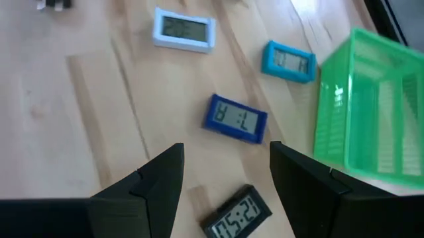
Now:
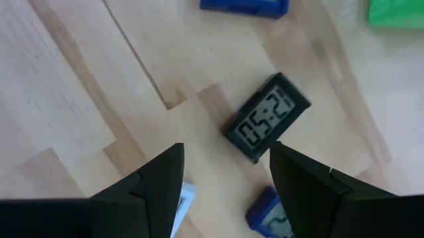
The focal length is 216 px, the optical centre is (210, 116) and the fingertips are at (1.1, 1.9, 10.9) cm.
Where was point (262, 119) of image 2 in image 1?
[234, 220]
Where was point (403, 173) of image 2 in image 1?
out of view
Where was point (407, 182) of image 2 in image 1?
out of view
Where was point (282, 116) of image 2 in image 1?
[250, 220]
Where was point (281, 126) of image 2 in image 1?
[249, 228]
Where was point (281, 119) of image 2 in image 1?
[249, 222]
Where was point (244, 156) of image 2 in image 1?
out of view
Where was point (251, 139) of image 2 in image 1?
[224, 237]
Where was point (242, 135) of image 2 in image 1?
[217, 232]
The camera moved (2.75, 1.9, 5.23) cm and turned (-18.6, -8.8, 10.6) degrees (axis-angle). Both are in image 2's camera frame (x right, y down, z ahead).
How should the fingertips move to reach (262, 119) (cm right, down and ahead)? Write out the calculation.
Same point in image 1: (234, 220)
Lens distortion: small
With the camera's turn undone = (234, 220) rotated by (18.6, 8.8, -10.6) degrees = (276, 137)
Disparity in y = 137 - 119 = 18 px
Pixels from centre = 137 - 116 = 21 px
Depth = (focal length * move down - pixels from centre * move ahead) / disparity = (216 * 1.9 - 21 * 5.23) / 18 = (410.4 - 109.83) / 18 = 300.57 / 18 = 16.7 cm
Right of the camera = (x - centre x) * depth / focal length = (262 - 210) * 16.7 / 216 = 4.0 cm
Down from the camera = (y - centre y) * depth / focal length = (119 - 116) * 16.7 / 216 = 0.2 cm
Offset = (right, down, depth) - fingertips = (4.0, 0.2, 16.7) - (1.1, 1.9, 10.9) = (2.9, -1.7, 5.8) cm
Between the fingers? no
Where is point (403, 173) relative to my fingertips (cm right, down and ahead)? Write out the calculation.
Same point in image 1: out of view, so can't triangulate
Depth by eye: about 18.9 cm
Right of the camera: about 17.1 cm
Down from the camera: about 5.0 cm
Offset = (right, down, depth) - fingertips = (17.1, 5.0, 18.9) - (1.1, 1.9, 10.9) = (16.0, 3.1, 8.0) cm
Between the fingers? no
